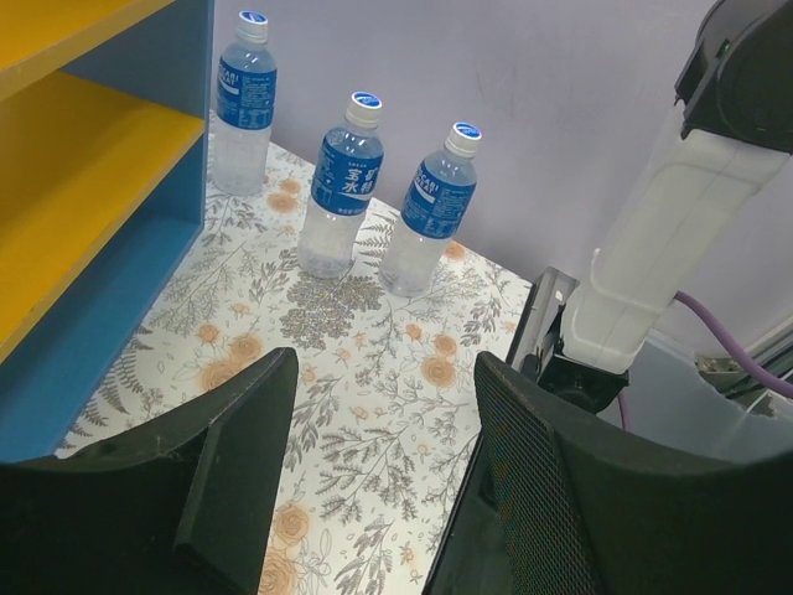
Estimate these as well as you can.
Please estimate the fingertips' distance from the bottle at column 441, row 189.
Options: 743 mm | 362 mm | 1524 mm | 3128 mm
362 mm
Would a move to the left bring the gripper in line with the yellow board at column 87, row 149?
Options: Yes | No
Yes
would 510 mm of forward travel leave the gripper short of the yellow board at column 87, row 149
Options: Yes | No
No
